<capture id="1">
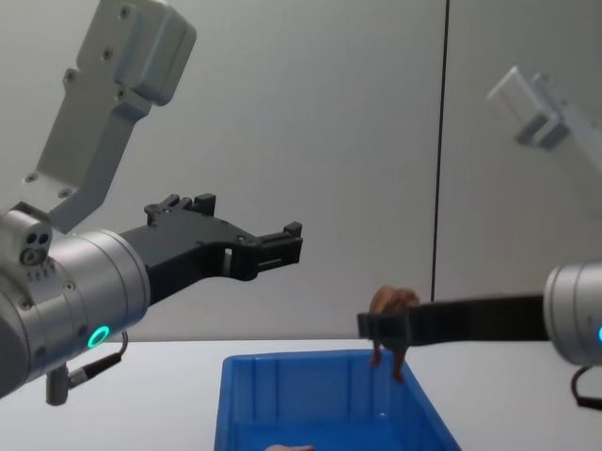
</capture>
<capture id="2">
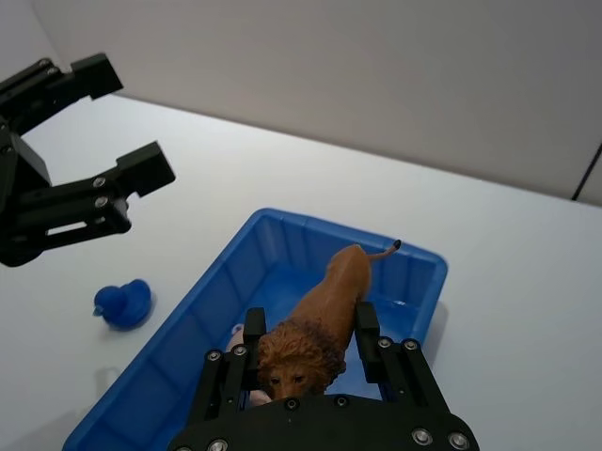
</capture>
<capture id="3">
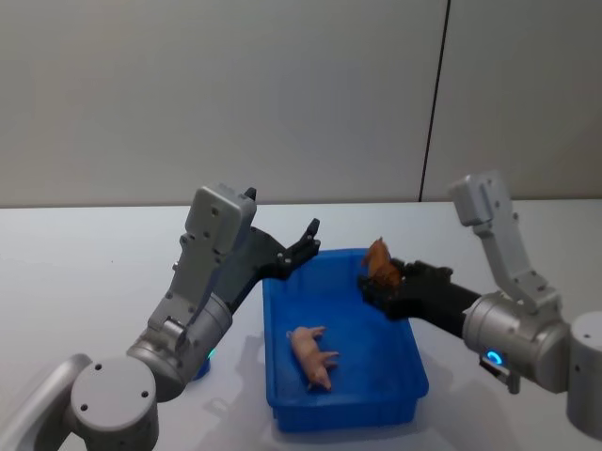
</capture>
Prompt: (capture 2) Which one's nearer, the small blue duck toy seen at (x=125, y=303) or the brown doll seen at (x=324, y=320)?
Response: the brown doll

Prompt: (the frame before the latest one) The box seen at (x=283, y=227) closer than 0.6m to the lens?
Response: yep

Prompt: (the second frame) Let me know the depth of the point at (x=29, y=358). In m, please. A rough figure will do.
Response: 0.36m

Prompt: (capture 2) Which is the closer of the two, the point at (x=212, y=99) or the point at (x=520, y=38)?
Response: the point at (x=520, y=38)

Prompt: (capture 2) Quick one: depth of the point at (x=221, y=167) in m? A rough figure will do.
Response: 0.54m

